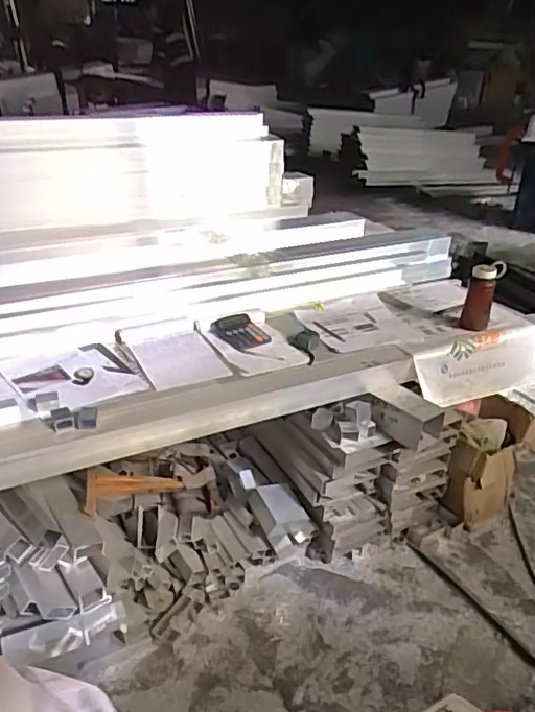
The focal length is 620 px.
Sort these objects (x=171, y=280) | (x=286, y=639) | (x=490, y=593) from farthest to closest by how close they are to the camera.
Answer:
(x=171, y=280), (x=490, y=593), (x=286, y=639)

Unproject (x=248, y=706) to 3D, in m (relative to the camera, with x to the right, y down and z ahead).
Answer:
(-0.047, 0.864, 1.478)

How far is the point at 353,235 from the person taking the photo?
2.50 meters

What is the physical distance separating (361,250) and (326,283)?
23.4 centimetres

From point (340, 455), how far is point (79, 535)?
2.347 feet

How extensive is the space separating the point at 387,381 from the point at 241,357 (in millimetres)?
402

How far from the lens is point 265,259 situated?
2.16 meters

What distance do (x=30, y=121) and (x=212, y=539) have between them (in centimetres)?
186.4

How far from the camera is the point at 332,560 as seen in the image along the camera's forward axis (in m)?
1.88

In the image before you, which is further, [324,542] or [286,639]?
[324,542]

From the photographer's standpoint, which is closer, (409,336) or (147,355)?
(147,355)

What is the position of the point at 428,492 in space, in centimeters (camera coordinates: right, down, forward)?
(48.0, 40.6, 184.2)

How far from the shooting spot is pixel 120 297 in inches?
78.93

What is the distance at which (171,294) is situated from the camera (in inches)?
79.94

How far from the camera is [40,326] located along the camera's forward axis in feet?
5.78

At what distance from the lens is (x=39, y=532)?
4.853 feet

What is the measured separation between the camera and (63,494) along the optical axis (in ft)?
5.45

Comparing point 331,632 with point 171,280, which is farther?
point 171,280

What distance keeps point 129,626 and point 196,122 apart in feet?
6.42

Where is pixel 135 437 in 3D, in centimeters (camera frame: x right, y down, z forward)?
(-30.3, 18.8, 140.6)

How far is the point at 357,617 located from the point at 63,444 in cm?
96.5

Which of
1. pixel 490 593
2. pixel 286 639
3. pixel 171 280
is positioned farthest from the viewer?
pixel 171 280

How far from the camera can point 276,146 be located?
9.198 feet
